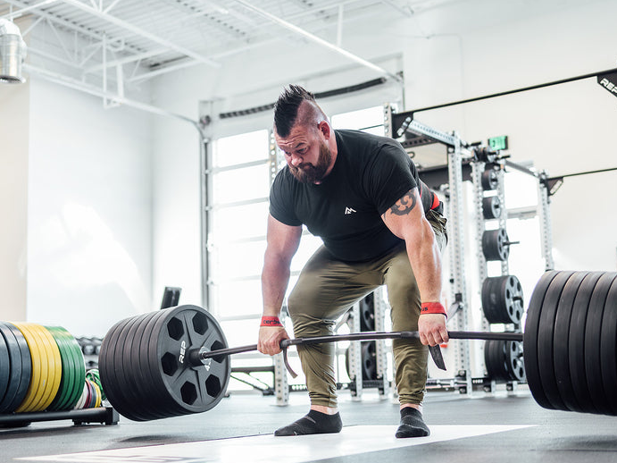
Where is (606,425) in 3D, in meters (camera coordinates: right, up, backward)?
(0.94, -0.61, -2.48)

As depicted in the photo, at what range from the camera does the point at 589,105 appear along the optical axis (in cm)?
814

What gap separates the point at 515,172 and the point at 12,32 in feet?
17.4

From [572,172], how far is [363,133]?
244 inches

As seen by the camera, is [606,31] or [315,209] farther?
[606,31]

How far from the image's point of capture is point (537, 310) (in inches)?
78.6

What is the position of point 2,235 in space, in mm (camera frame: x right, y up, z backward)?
(-3802, -52, -10177)

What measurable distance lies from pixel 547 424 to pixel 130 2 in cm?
826

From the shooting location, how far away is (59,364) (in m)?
3.67

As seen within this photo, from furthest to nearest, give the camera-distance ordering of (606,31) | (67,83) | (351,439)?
1. (67,83)
2. (606,31)
3. (351,439)

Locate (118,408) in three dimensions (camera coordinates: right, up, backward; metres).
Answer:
(-0.69, -0.64, -2.93)

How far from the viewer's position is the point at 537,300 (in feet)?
6.62

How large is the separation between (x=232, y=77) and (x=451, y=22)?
3.32m

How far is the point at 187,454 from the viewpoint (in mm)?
2007

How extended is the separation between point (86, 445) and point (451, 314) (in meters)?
1.30

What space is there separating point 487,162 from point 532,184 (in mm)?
2559

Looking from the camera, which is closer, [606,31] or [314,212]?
[314,212]

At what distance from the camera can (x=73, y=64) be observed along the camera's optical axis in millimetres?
10418

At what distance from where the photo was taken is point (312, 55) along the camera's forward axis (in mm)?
10307

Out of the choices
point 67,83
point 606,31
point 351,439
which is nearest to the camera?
point 351,439

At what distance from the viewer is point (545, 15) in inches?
338

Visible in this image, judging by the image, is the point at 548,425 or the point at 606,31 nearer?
the point at 548,425

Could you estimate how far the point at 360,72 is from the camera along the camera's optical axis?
9.99 metres
